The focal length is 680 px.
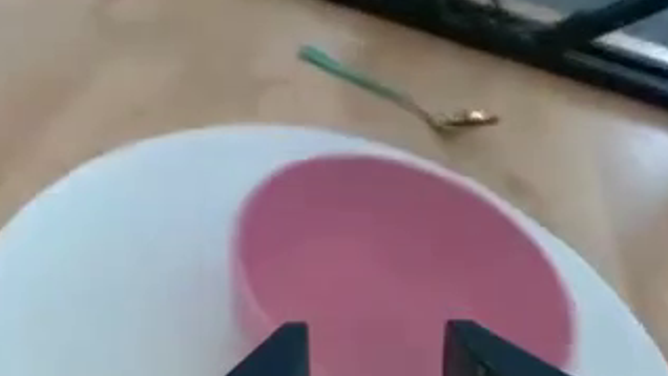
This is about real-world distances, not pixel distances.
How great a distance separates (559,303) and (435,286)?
6.4cm

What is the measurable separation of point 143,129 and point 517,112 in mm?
319

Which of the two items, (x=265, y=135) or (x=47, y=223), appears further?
(x=265, y=135)

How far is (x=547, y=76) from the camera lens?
663 millimetres

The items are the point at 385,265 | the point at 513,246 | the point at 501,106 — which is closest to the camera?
the point at 513,246

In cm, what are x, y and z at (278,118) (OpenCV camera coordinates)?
(-3.9, -4.8, 48.0)

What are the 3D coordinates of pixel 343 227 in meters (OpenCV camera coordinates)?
(0.004, 0.020, 0.343)

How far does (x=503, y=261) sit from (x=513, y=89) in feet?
1.100

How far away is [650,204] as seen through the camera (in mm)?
526

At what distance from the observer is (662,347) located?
1.318 ft

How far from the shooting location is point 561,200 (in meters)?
0.498

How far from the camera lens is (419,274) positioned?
0.340 m

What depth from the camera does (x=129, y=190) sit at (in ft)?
1.244

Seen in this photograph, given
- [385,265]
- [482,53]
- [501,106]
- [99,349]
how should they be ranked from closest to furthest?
[99,349] < [385,265] < [501,106] < [482,53]

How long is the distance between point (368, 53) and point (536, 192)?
0.195 m

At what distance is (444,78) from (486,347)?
0.524 meters

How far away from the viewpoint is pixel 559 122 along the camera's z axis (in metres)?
0.594

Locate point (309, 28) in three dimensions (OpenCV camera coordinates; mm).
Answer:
(-22, -140, 607)

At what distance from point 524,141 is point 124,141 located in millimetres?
311

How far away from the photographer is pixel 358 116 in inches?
20.16

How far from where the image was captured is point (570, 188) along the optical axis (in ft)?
1.688

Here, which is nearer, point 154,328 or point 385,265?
point 154,328

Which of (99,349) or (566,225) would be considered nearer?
(99,349)
